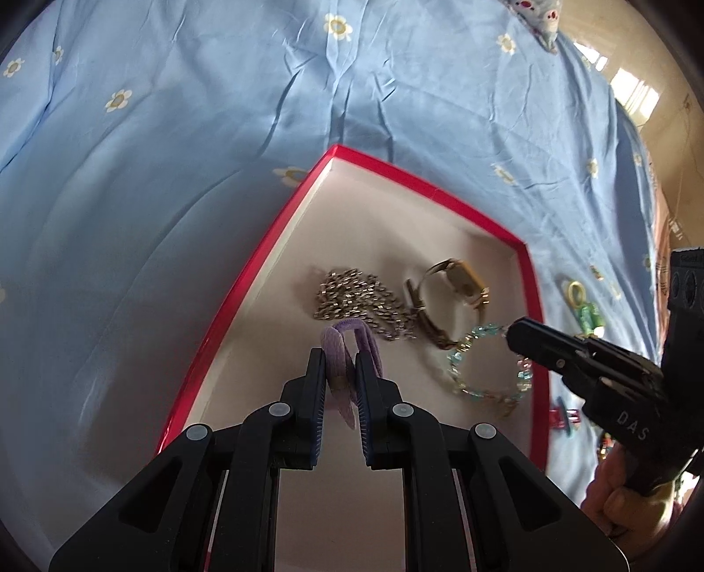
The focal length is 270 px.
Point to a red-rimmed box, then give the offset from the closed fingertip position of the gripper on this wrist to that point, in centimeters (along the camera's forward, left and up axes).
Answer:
(264, 247), offset (0.8, 3.9, 5.7)

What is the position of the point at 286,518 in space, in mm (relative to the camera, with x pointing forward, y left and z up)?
(95, 26, -110)

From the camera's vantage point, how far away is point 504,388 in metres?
0.16

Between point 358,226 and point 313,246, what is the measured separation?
43mm

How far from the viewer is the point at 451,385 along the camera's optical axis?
0.15m

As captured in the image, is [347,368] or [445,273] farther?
[445,273]

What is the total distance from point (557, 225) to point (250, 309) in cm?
43.6

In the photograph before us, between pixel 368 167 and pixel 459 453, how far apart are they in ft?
0.72

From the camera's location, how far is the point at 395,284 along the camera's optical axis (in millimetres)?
183

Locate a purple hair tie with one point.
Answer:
[341, 352]

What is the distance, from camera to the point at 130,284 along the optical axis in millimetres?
121

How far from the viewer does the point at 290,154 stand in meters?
0.25

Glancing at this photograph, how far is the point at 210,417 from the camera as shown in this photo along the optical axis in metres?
0.11

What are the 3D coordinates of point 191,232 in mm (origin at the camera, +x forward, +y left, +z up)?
(148, 92, 36)

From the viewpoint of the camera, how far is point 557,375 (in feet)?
0.59

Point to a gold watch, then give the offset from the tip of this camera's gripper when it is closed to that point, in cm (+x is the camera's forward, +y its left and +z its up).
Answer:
(458, 282), offset (5.7, -8.8, 4.0)

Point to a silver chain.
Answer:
(352,295)

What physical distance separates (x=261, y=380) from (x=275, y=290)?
0.05m

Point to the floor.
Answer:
(660, 79)

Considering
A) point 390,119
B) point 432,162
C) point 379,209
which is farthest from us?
point 390,119

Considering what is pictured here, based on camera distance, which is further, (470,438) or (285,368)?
(285,368)

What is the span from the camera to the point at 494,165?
332 mm
